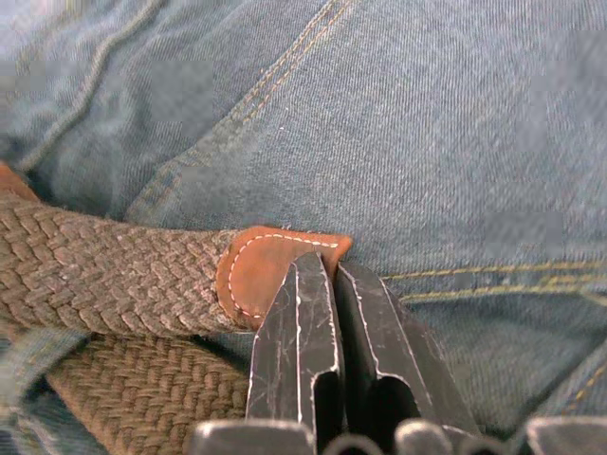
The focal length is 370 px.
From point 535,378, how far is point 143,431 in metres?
0.09

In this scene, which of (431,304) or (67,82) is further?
(67,82)

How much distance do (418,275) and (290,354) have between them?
5.2cm

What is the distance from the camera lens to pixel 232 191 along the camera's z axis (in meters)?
0.13

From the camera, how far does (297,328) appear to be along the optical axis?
67 mm

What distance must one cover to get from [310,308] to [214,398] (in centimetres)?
4.0

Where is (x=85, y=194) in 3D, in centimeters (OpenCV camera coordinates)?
(-8.3, -1.3, 14.0)

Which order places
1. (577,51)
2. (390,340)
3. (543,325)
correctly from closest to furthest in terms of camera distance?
(390,340) → (543,325) → (577,51)

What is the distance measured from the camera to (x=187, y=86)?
5.89 inches

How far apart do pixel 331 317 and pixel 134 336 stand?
0.07 meters

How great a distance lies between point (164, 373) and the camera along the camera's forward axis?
0.319 feet

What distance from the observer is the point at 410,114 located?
0.404ft

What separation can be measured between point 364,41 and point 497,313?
106 millimetres

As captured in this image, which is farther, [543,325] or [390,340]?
[543,325]

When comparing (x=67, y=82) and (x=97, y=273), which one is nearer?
(x=97, y=273)

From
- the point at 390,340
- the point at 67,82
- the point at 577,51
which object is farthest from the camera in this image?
the point at 67,82

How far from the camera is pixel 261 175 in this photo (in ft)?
0.41

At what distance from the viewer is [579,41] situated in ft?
0.39

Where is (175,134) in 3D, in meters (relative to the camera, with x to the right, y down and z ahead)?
(-0.049, -0.036, 0.140)

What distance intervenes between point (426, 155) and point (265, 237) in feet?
0.18

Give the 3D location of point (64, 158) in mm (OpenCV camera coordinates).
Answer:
(-96, -28, 146)

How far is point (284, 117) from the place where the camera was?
0.441ft

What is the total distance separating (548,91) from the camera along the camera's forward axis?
0.372 feet
